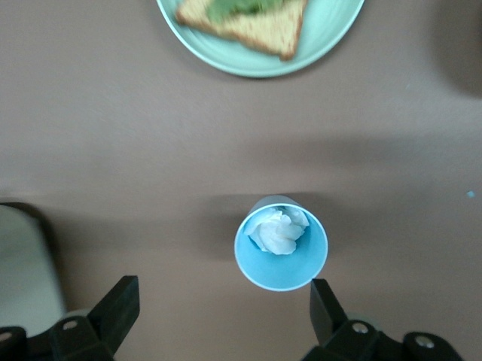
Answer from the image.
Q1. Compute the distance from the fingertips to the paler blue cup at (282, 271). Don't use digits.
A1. twelve centimetres

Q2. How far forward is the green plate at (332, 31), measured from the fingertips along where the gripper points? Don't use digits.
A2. thirteen centimetres

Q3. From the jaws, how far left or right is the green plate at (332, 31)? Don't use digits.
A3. nine centimetres right

